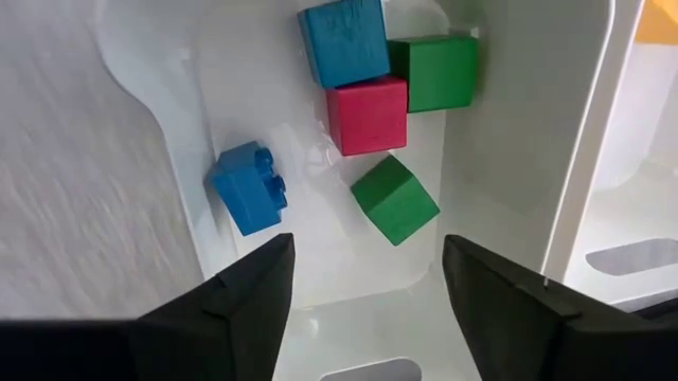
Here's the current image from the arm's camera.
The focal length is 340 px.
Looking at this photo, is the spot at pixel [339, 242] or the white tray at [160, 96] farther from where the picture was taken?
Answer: spot at pixel [339, 242]
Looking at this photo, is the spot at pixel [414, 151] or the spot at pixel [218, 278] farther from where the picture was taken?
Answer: spot at pixel [414, 151]
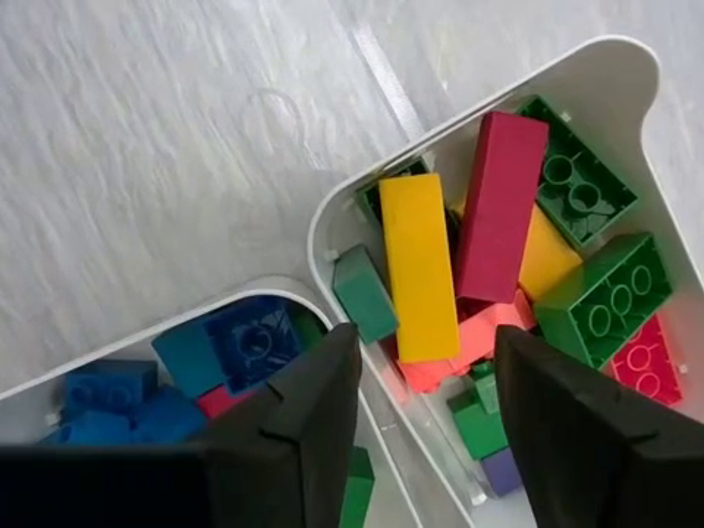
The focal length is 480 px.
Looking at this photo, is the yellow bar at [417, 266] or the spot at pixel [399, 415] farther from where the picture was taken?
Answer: yellow bar at [417, 266]
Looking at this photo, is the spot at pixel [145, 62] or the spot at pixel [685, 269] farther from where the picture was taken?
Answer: spot at pixel [145, 62]
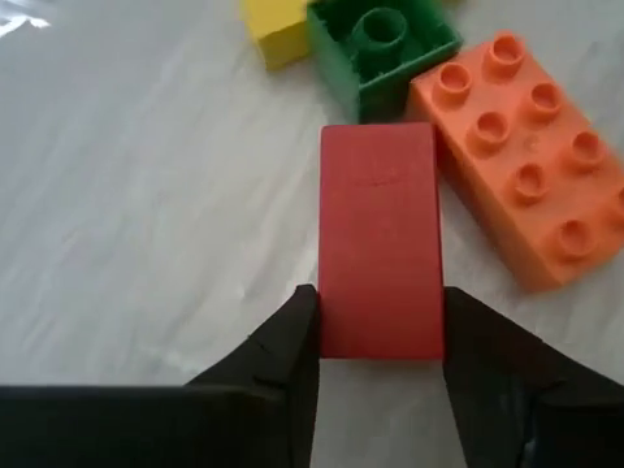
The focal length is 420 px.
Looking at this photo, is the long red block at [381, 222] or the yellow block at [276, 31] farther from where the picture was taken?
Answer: yellow block
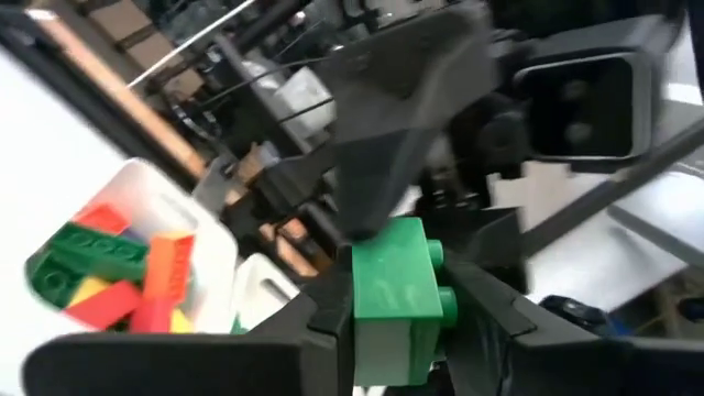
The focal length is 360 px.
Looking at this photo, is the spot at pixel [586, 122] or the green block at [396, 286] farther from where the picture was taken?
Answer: spot at pixel [586, 122]
